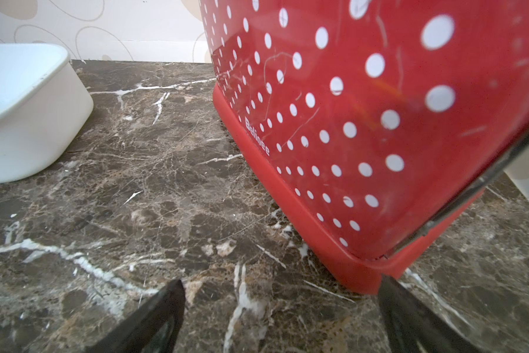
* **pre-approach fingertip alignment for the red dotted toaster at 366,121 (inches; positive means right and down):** 1, -3
